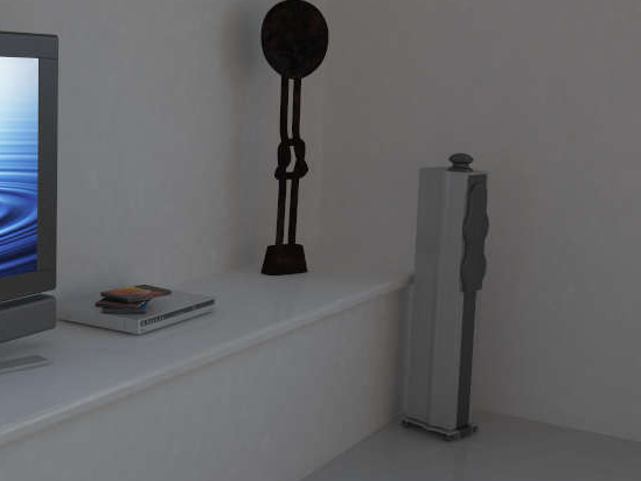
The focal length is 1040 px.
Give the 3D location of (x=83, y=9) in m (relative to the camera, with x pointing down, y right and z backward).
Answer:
(-0.76, -0.79, -3.40)

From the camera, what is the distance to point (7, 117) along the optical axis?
2838 mm

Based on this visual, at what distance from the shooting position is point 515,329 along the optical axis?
4.61 metres

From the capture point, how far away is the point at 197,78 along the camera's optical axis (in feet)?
13.2

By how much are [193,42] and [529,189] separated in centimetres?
159

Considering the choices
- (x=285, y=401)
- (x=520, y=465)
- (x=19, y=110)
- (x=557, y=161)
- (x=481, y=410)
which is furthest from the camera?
(x=481, y=410)

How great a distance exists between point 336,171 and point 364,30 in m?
0.67

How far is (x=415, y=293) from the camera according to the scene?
437 centimetres

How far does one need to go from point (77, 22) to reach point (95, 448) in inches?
56.0

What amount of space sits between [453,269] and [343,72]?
119 cm

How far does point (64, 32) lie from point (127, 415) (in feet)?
4.19

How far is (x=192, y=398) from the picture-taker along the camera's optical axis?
10.4 feet

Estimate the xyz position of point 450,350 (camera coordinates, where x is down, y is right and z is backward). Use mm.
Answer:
(451, 531, -4268)

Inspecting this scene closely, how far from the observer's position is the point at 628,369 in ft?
14.4

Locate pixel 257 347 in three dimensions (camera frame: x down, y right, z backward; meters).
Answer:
(0.35, -0.21, -3.47)

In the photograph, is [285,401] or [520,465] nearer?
[285,401]

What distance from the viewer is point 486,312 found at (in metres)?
4.66

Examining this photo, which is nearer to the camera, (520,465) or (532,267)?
(520,465)

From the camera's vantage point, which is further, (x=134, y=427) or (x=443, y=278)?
(x=443, y=278)

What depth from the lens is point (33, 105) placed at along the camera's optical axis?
2919mm

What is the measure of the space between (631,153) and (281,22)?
153 centimetres

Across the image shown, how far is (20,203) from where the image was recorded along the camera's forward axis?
292 cm

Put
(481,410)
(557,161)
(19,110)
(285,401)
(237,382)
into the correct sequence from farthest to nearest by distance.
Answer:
(481,410) → (557,161) → (285,401) → (237,382) → (19,110)
